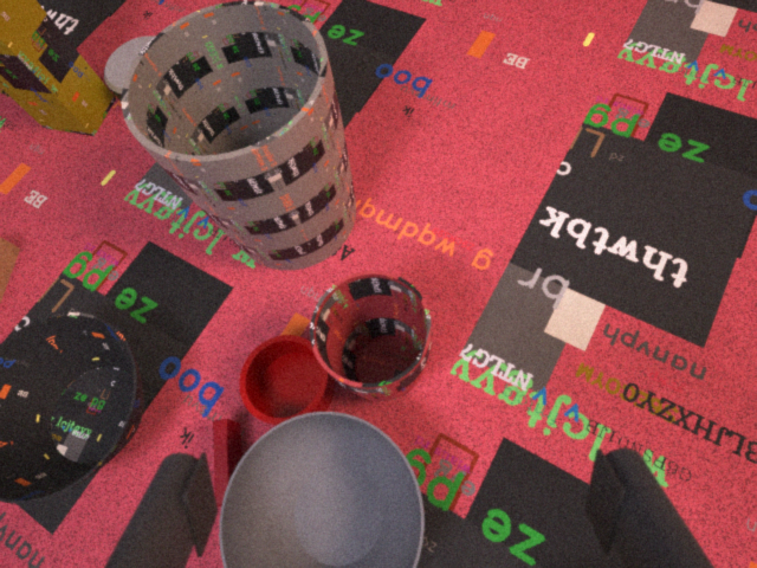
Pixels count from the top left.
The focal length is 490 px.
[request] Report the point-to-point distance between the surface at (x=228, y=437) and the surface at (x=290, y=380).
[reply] 64 mm
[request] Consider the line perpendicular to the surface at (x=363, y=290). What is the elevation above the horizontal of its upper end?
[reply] 2°
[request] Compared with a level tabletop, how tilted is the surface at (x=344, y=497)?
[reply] 0°
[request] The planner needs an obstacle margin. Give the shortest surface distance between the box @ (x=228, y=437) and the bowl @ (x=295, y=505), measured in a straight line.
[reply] 17 mm
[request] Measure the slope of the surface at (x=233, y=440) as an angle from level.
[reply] 89°
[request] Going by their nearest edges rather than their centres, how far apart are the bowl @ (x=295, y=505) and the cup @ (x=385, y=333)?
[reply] 14 mm
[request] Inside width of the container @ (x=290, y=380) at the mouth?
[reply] 59 mm
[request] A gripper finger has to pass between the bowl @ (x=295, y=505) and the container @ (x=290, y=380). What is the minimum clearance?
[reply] 9 mm
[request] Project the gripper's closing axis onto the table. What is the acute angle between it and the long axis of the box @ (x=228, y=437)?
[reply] 81°
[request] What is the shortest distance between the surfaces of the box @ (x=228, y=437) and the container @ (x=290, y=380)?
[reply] 18 mm
